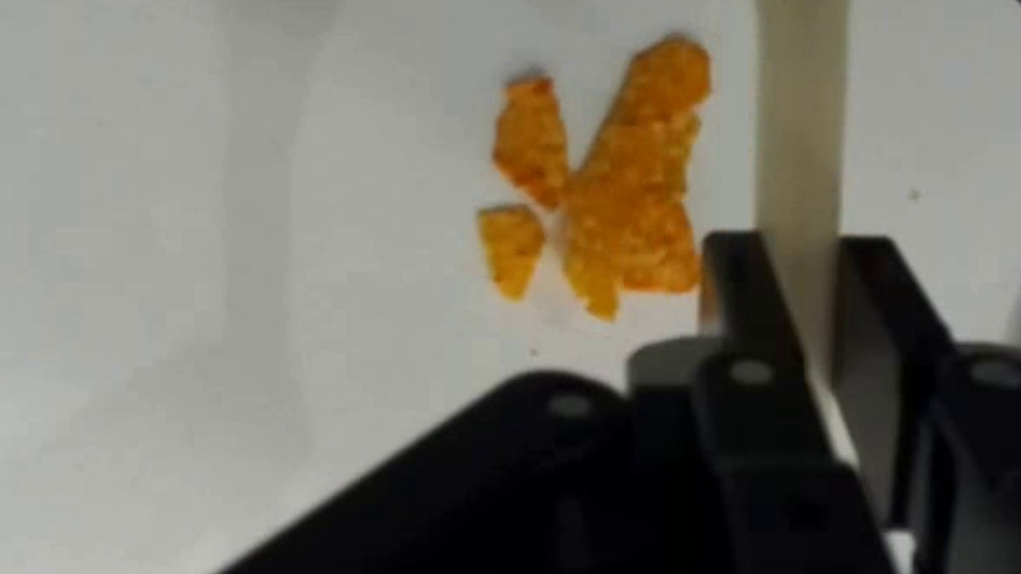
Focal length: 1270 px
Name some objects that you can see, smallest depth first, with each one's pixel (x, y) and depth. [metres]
orange tortilla chip: [512, 238]; 0.238 m
orange tortilla chip: [531, 151]; 0.239 m
orange tortilla chip: [630, 228]; 0.249 m

